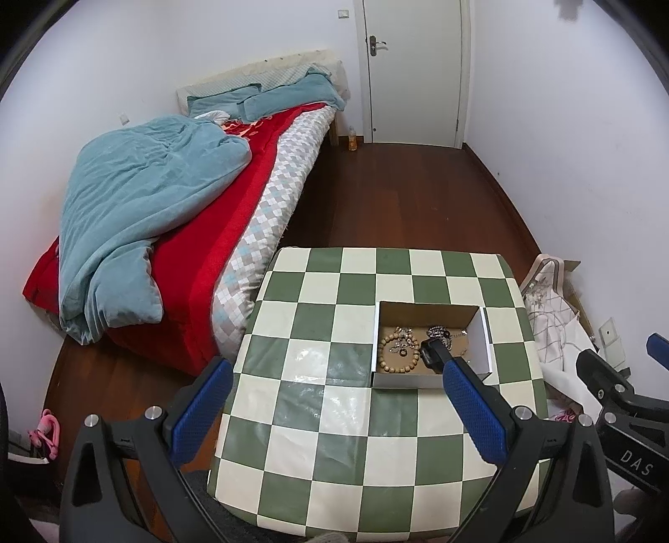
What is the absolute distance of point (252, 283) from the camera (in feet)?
1.86

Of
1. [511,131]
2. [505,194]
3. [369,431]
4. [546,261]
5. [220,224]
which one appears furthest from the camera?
[505,194]

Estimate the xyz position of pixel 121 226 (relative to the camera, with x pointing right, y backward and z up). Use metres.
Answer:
(-0.552, -0.472, 0.146)

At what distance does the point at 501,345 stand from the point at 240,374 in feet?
1.57

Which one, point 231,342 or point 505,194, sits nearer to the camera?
point 231,342

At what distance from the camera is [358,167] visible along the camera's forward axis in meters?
1.79

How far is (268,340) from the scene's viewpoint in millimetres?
451

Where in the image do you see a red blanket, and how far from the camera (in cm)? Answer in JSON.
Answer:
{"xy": [234, 217], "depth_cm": 63.9}

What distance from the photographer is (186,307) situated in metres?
0.47

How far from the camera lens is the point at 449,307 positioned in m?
0.39

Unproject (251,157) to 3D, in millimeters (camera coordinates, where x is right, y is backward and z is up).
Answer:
(-335, -870, 488)

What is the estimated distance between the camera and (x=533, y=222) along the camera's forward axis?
1.07 meters

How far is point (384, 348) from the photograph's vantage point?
1.384 ft

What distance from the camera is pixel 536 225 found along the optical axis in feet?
3.42

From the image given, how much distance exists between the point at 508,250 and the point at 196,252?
1.41 m

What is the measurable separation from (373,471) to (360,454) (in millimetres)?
34

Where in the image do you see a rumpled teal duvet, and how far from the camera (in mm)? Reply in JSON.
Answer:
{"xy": [141, 208], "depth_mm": 524}

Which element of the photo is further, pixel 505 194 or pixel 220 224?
pixel 505 194

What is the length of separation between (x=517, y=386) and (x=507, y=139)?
1597 millimetres
